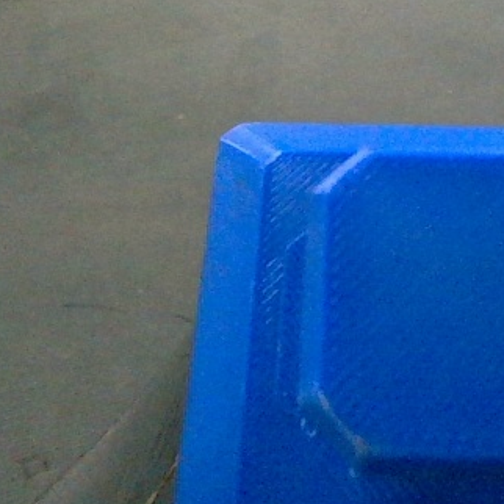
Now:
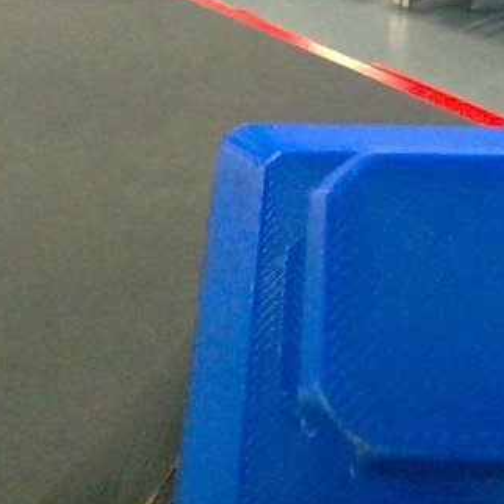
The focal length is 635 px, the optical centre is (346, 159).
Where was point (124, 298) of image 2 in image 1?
out of view
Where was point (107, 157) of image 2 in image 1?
out of view
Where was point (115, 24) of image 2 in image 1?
[484, 7]
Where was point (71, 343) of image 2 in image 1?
out of view
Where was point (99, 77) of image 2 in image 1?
[481, 48]
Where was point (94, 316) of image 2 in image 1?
out of view
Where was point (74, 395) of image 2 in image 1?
out of view
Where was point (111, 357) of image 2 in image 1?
out of view
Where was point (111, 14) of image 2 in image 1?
out of view
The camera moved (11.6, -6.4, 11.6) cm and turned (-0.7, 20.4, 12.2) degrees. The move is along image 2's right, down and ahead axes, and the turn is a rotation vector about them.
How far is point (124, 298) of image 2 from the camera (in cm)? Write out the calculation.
Same point in image 1: out of view, so can't triangulate
Depth ≈ 38.5 cm
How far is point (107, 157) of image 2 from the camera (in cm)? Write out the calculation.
Same point in image 1: out of view, so can't triangulate
Depth ≈ 53.2 cm
